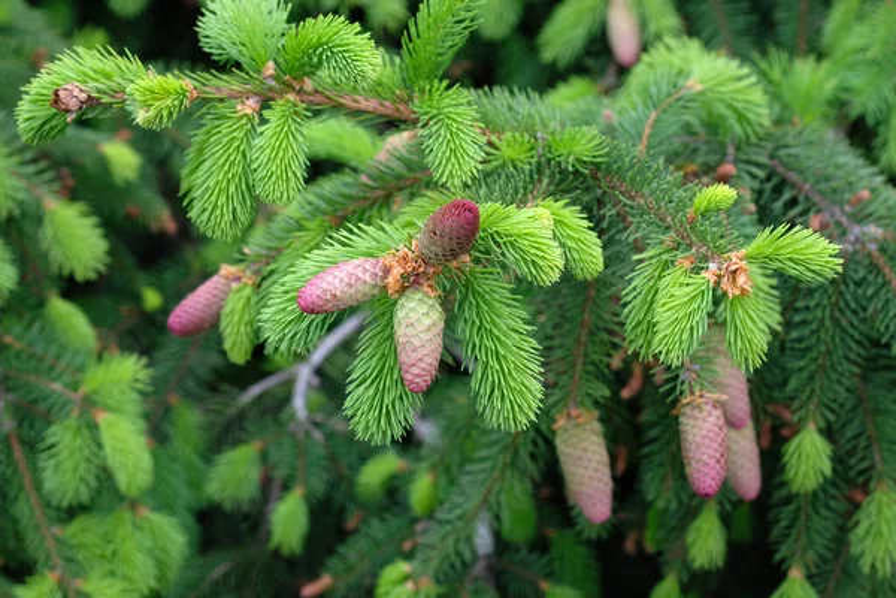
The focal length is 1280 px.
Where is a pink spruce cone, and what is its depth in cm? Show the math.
Location: (586, 467)
Opposite edges: (574, 419), (598, 522)
Size in pixels = sqrt((598 - 574)**2 + (522 - 419)**2) = 106 px
Actual size ~ 4.7 cm
Depth = focal length * actual size / size in pixels = 1280 * 4.7 / 106 = 56.8 cm
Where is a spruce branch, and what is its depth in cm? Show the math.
Location: (657, 214)
Opposite edges: (592, 171), (722, 260)
Size in pixels = sqrt((722 - 592)**2 + (260 - 171)**2) = 158 px
Actual size ~ 6.5 cm
Depth = focal length * actual size / size in pixels = 1280 * 6.5 / 158 = 52.7 cm
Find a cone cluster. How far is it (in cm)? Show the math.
Location: (411, 299)
Opposite edges: (329, 313), (478, 208)
Size in pixels = sqrt((478 - 329)**2 + (313 - 208)**2) = 182 px
Actual size ~ 6.8 cm
Depth = focal length * actual size / size in pixels = 1280 * 6.8 / 182 = 47.8 cm
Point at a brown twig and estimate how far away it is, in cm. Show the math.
Location: (35, 501)
Opposite edges: (9, 431), (69, 594)
Size in pixels = sqrt((69 - 9)**2 + (594 - 431)**2) = 174 px
Actual size ~ 9.4 cm
Depth = focal length * actual size / size in pixels = 1280 * 9.4 / 174 = 69.1 cm
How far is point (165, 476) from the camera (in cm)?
79.3
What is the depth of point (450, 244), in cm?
47.7
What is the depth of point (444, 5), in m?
0.525
